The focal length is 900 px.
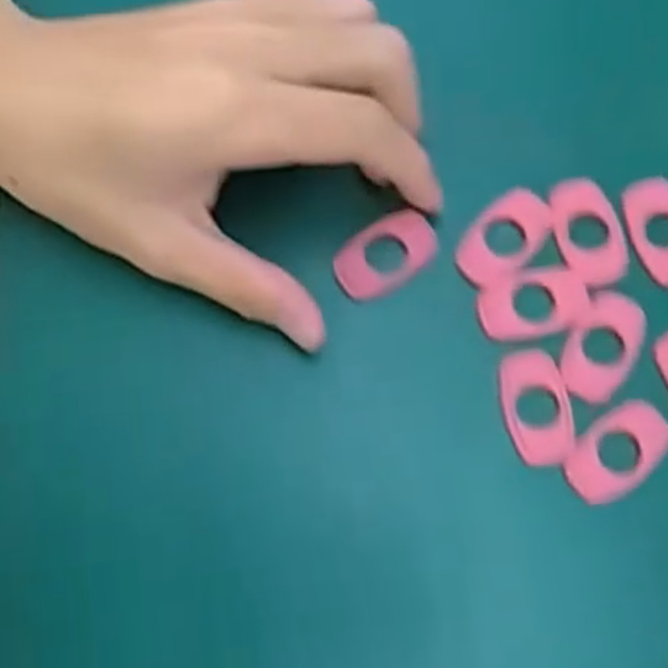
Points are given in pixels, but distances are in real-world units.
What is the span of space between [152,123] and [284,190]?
0.198ft

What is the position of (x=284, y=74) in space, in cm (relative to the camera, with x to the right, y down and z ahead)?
(-1.3, -6.9, 23.8)

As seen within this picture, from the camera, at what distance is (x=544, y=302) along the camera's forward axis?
0.268 metres

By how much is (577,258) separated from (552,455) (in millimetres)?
60

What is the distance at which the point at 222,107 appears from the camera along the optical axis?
22.6 centimetres

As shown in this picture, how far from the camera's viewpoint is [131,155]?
0.235 metres

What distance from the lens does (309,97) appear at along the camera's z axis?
0.236m

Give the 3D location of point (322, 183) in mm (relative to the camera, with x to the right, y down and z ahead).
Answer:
(-4, -47, 280)

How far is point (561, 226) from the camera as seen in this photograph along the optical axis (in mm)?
273

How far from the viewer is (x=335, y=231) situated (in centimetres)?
28.6

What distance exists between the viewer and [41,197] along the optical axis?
24.8 cm

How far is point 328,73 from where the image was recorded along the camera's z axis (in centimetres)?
24.0

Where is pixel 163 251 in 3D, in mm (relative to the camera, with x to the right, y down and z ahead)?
(-48, -23, 253)

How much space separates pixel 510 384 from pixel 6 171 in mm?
153

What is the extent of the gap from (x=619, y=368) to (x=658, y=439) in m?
0.023

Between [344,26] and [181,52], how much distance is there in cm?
4.5

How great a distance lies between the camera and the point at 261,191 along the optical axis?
28.0cm
